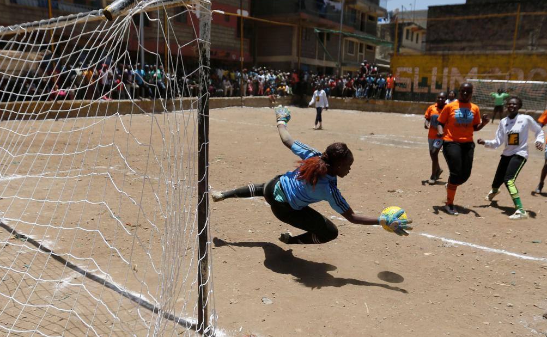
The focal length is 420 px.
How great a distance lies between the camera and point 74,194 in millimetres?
5762

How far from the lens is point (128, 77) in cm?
1686

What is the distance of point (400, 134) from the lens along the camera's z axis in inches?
539

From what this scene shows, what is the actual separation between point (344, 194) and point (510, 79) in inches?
719

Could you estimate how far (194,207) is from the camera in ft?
16.7

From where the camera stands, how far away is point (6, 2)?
752 inches

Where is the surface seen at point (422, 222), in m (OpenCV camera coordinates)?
(1.95, 0.70, 5.42)

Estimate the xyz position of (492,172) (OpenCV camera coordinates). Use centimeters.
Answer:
(431, 8, 810)

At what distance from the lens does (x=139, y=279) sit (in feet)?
12.3

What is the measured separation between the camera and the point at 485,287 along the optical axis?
373cm

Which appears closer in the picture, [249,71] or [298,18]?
[249,71]

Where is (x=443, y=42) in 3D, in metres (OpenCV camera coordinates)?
(11.46, -8.51, 27.71)

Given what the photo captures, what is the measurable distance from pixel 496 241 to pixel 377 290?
6.66 ft

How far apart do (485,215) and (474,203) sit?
546 mm

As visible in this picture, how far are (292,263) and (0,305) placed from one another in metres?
2.46

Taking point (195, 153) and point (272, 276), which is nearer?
point (272, 276)

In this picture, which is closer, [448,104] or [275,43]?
[448,104]

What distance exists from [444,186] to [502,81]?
1590cm

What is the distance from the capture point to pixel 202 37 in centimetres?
278

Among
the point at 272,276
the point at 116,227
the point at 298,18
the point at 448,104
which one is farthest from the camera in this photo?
the point at 298,18

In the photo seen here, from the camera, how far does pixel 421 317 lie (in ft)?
10.7

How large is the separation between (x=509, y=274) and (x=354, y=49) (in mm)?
39312

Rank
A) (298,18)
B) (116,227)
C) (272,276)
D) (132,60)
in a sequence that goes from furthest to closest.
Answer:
(298,18)
(132,60)
(116,227)
(272,276)
